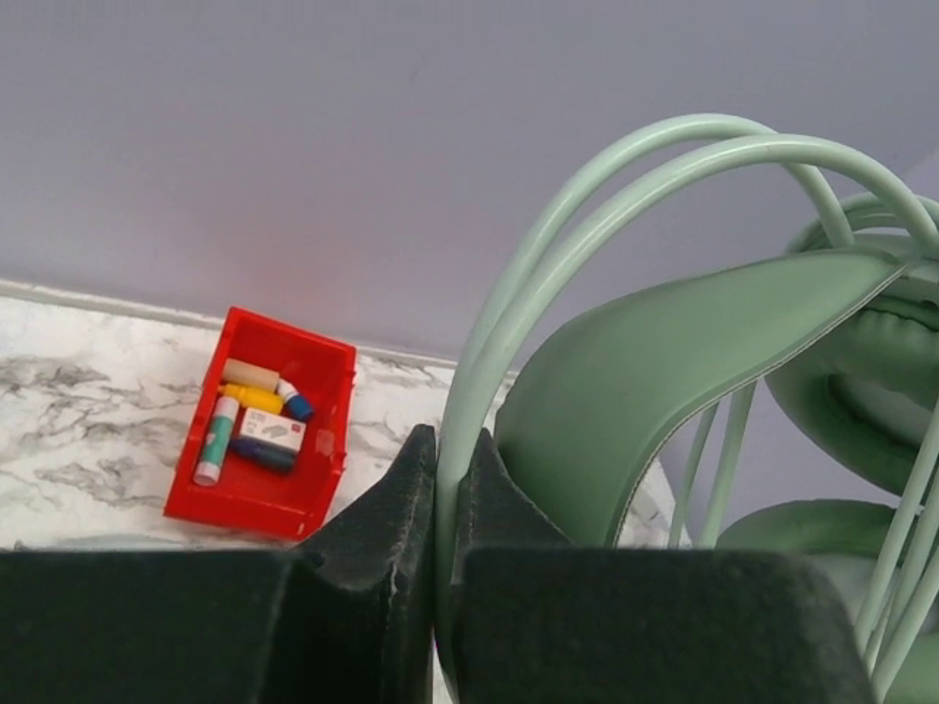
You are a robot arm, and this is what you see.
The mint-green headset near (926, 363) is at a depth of 0.17 metres.
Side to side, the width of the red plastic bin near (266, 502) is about 0.12 metres.
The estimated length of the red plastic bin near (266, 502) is 0.18 metres.
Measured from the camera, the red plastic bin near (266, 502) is 0.51 metres away.
